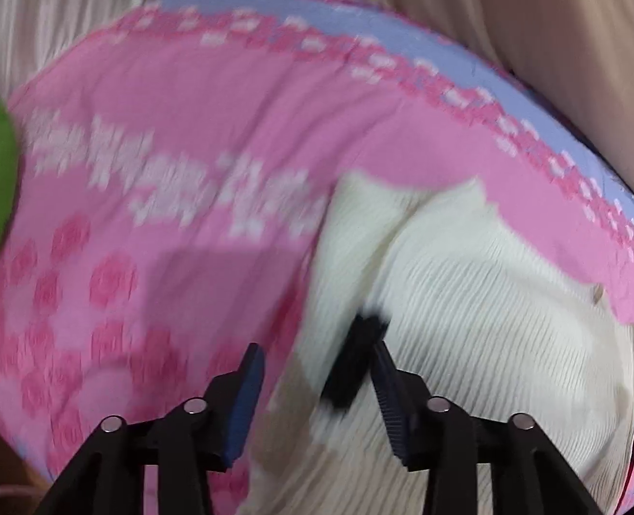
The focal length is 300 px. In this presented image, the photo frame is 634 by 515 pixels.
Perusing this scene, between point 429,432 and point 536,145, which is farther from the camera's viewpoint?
point 536,145

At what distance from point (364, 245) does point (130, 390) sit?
154 millimetres

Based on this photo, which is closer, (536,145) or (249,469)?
(249,469)

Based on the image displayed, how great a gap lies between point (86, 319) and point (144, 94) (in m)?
0.205

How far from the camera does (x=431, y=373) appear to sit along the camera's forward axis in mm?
134

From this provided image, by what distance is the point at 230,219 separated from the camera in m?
0.177

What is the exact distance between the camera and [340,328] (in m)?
0.135

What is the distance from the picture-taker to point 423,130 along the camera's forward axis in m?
0.255

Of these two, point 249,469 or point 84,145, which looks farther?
point 84,145

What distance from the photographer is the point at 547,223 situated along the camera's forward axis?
253 millimetres

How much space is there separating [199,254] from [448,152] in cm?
23.4

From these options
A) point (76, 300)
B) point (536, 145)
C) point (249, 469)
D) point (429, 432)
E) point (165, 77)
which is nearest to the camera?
point (429, 432)

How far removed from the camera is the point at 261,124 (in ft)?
0.701

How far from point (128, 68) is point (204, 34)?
0.344 feet

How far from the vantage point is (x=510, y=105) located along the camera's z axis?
0.347 meters

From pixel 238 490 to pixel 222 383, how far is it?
8.7cm

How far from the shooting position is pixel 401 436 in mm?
71

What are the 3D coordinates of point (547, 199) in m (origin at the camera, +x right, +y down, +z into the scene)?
(0.275, -0.074, 0.272)

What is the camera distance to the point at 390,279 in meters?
0.148

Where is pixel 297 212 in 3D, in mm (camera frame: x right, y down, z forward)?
(-12, -29, 187)

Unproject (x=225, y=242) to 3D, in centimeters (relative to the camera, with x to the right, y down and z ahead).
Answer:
(-5.4, -0.9, 17.0)

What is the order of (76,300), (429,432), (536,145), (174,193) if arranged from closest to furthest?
1. (429,432)
2. (76,300)
3. (174,193)
4. (536,145)

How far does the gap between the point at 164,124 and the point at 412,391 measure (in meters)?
0.243
